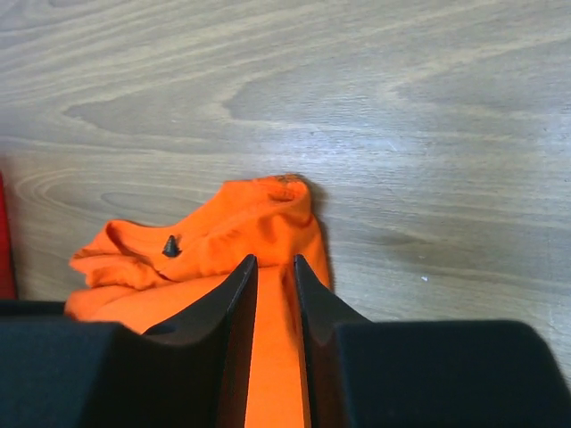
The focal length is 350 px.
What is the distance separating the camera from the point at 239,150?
0.729 ft

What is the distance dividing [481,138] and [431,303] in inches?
3.26

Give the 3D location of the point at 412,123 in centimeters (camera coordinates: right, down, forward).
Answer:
(6.0, -4.5, 16.8)

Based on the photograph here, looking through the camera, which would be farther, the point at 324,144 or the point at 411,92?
the point at 324,144

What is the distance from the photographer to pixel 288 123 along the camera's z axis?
202mm

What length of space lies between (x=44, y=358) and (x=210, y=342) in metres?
0.039

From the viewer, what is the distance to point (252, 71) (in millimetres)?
209

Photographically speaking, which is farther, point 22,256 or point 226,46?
point 22,256

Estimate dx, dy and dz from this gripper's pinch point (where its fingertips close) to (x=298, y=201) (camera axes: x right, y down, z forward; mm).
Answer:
(12, -28, 41)

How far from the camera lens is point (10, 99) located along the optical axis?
0.362m

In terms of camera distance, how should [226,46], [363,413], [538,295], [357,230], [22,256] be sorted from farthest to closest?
[22,256] > [226,46] > [357,230] > [538,295] > [363,413]

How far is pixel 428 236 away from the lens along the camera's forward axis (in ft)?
0.566

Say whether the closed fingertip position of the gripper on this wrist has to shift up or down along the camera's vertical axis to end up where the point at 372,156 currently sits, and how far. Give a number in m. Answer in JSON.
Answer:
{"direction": "up", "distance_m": 0.050}

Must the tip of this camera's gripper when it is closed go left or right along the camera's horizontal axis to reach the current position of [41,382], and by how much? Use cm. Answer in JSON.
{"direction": "left", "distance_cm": 1.6}

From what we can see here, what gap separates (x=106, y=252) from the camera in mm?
287

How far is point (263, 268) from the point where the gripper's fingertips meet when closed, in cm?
5.6

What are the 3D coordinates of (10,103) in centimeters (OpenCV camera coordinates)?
(-29.2, -11.8, 36.3)

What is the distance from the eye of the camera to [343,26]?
17.8 cm

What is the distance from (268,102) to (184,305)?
13.9 centimetres

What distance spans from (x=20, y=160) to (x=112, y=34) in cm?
20.0

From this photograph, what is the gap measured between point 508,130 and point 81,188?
1.089 ft

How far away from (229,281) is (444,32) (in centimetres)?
14.3

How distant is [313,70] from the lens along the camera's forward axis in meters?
0.190

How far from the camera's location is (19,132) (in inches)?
14.27

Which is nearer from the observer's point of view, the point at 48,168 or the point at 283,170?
the point at 283,170

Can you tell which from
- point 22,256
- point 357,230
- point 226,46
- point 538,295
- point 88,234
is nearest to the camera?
point 538,295

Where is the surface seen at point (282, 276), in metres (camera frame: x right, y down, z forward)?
(-0.003, 0.034, 0.194)
